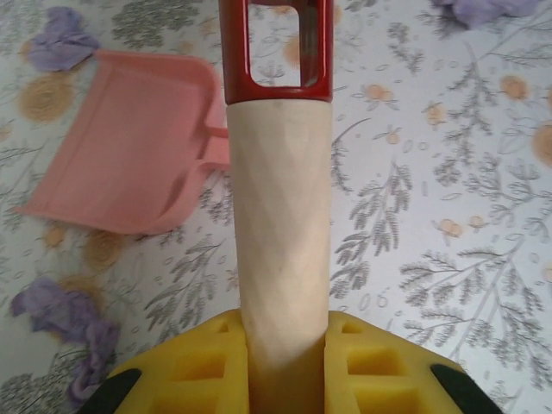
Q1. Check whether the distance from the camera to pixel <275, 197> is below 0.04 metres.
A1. Nope.

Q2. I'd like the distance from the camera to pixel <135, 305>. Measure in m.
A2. 0.22

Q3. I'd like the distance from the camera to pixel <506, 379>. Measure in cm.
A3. 20

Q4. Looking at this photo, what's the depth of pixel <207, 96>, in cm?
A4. 26

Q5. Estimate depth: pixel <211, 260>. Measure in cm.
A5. 23

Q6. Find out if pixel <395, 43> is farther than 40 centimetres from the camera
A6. Nope.

